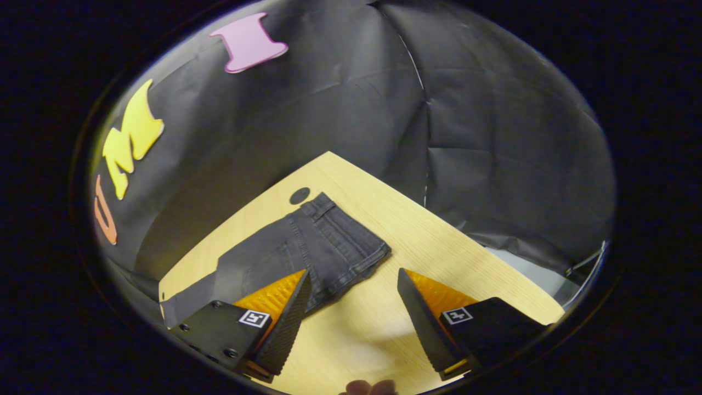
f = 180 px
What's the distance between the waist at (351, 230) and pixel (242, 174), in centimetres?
35.7 centimeters.
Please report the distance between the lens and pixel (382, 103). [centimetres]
46.4 centimeters.
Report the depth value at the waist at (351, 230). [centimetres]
22.6 centimeters.
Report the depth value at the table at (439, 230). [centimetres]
20.5 centimeters.
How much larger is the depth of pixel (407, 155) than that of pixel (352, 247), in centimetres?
40.2 centimeters.
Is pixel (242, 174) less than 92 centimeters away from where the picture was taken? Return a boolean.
True
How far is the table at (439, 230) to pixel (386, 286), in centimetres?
10.3 centimeters.
